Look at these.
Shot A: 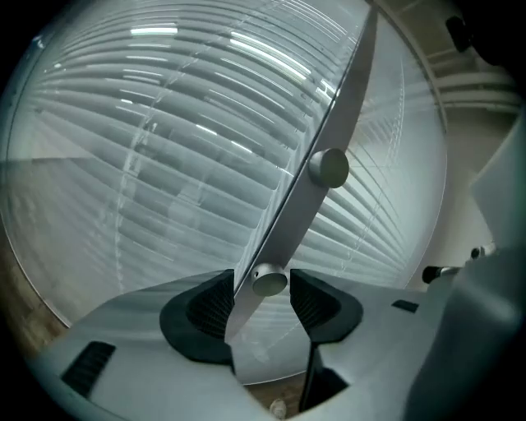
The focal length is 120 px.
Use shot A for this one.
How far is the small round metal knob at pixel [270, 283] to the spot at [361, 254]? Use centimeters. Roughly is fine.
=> ~24 cm.
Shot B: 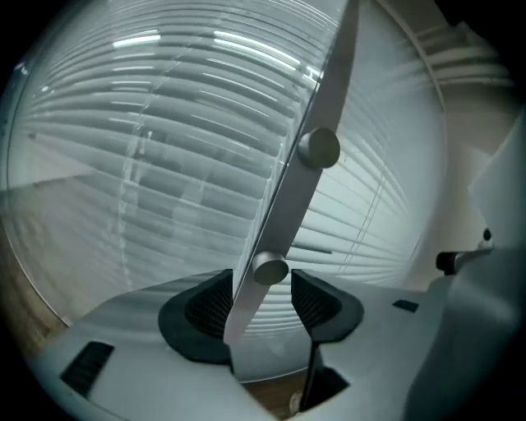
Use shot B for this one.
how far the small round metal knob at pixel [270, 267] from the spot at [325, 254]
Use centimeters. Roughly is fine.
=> ~14 cm.
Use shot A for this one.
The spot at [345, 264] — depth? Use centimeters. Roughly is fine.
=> ~21 cm.
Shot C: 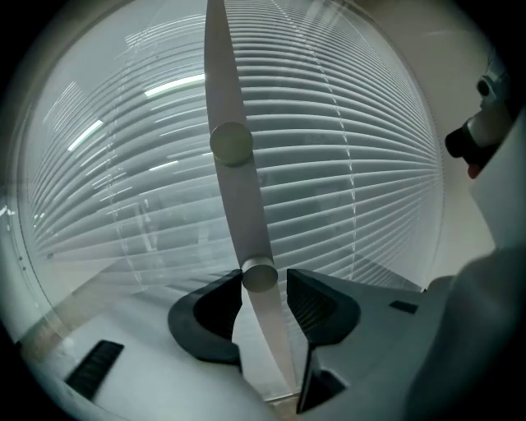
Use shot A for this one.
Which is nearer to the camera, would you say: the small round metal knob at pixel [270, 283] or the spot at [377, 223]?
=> The small round metal knob at pixel [270, 283].
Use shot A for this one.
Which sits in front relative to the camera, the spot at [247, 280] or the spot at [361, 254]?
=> The spot at [247, 280].
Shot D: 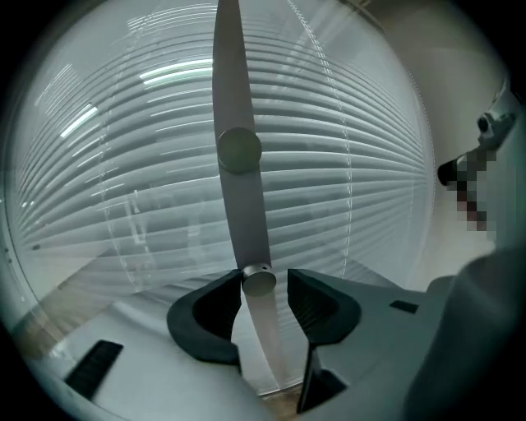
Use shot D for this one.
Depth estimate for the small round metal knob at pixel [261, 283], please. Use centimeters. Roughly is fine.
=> ~10 cm.
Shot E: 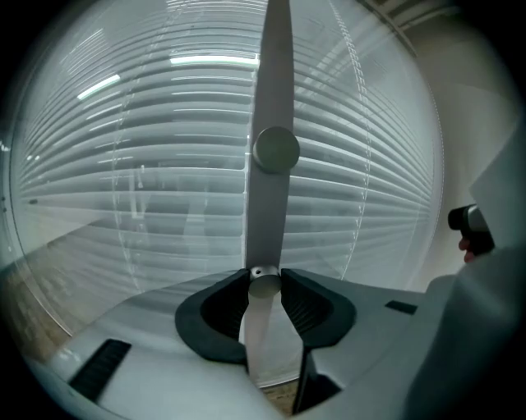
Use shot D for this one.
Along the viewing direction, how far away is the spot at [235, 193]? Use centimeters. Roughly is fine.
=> ~9 cm.
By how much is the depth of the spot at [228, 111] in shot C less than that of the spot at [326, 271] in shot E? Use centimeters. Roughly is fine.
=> 10 cm.
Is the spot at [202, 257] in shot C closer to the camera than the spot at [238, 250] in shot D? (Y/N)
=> N.
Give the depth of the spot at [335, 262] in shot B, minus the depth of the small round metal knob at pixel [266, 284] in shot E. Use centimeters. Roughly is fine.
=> 10 cm.
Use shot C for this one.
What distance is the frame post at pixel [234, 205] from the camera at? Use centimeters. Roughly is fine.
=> ~10 cm.
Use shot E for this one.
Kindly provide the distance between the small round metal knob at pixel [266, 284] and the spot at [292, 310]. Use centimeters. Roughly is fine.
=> ~3 cm.
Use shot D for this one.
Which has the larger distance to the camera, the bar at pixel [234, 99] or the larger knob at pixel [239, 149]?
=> The bar.
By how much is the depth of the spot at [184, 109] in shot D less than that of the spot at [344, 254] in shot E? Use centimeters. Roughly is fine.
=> 9 cm.
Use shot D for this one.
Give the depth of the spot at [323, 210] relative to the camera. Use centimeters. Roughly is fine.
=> ~17 cm.
